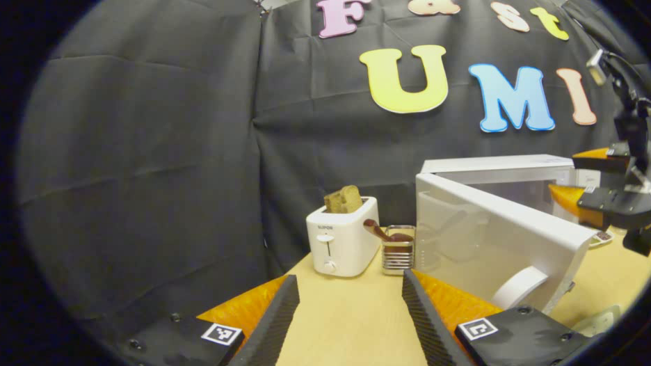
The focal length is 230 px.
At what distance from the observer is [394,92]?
740 millimetres

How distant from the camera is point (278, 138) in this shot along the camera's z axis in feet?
2.947

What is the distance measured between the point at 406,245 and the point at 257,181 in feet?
2.209

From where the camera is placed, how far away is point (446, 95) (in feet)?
2.214

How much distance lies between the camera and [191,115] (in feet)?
2.142

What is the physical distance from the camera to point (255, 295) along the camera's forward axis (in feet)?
0.369

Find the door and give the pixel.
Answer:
(500, 243)

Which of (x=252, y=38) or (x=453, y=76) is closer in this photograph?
(x=453, y=76)

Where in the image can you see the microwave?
(500, 165)

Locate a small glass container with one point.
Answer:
(398,247)

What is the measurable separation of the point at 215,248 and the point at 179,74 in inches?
28.44

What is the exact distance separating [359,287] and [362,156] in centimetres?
53.1

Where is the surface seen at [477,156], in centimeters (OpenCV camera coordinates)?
(54.8, -10.7, 66.5)

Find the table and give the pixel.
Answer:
(346, 354)

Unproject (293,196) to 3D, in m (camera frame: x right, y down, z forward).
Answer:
(-0.134, 0.065, 0.932)

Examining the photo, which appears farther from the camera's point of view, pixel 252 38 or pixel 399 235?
pixel 252 38

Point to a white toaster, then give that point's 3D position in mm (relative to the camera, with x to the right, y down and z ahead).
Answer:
(343, 238), at (37, 136, 467)

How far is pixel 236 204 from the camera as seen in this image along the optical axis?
2.673ft

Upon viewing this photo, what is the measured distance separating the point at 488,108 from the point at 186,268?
4.119ft

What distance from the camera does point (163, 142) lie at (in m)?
0.567

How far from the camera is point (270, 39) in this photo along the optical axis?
0.901m

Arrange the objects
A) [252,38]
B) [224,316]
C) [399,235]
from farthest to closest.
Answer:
[252,38] → [399,235] → [224,316]
